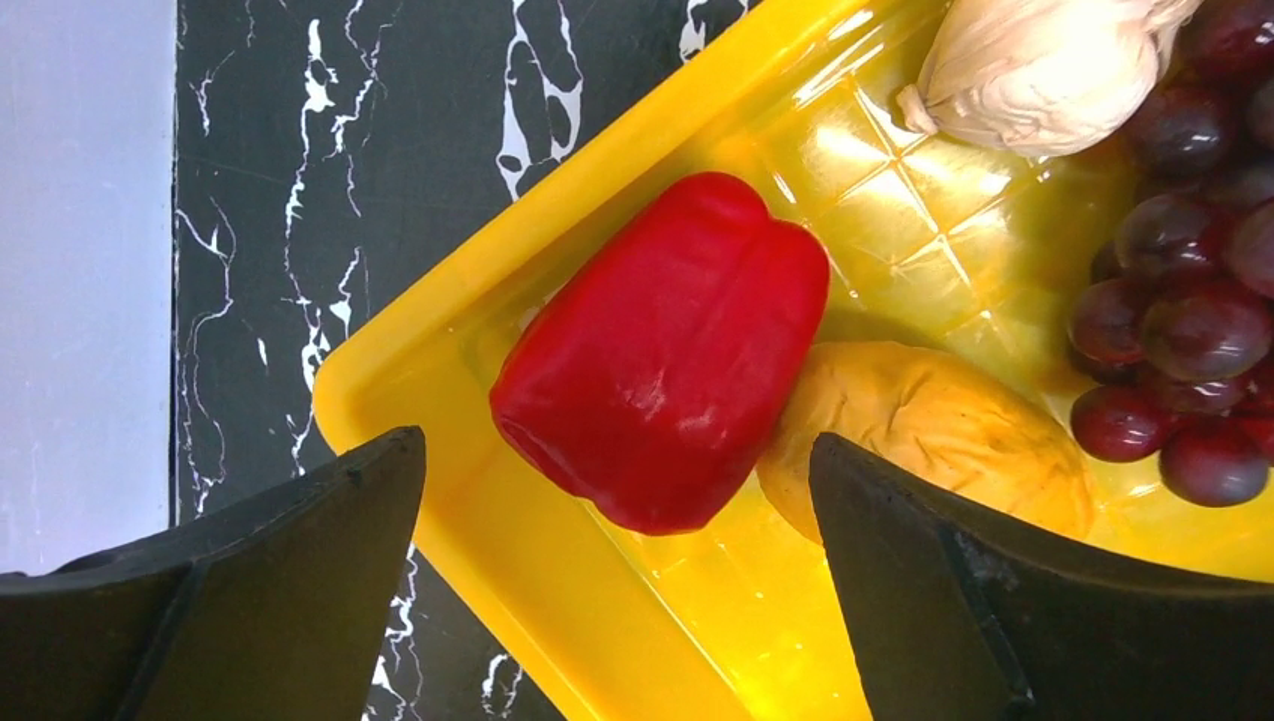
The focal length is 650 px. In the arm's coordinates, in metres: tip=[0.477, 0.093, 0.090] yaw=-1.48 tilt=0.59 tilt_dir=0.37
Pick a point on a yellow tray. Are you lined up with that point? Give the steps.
Yellow tray: pixel (451, 316)
Going straight down, the gripper lands at: (615, 443)
Offset right in the picture ≈ -0.042 m
Offset up in the picture ≈ 0.026 m
Picture right, in the arm's axes = (cos(yaw), sin(yaw)) = (cos(-1.48), sin(-1.48)) = (0.091, -0.996)
Picture up, in the arm's axes = (-sin(yaw), cos(yaw)) = (0.996, 0.091)
Move = offset right * picture right + offset up * picture up = -0.042 * (0.091, -0.996) + 0.026 * (0.996, 0.091) = (0.022, 0.044) m
New position = tip + move = (0.477, 0.093) + (0.022, 0.044) = (0.499, 0.137) m
Distance to move = sqrt(0.022^2 + 0.044^2) = 0.049 m
Lined up (within 0.02 m)? 0.049 >= 0.02, so no
